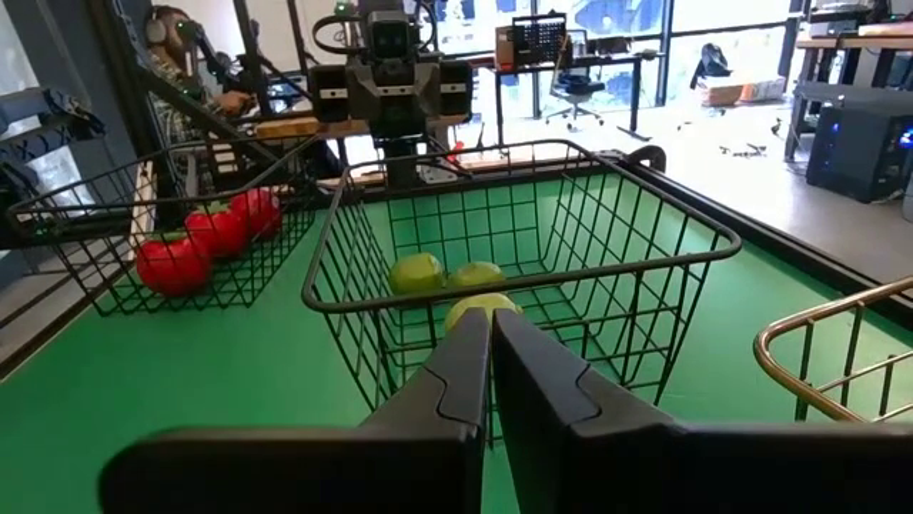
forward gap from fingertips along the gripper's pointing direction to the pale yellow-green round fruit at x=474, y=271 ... 28.4 centimetres
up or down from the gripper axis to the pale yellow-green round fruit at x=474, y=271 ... down
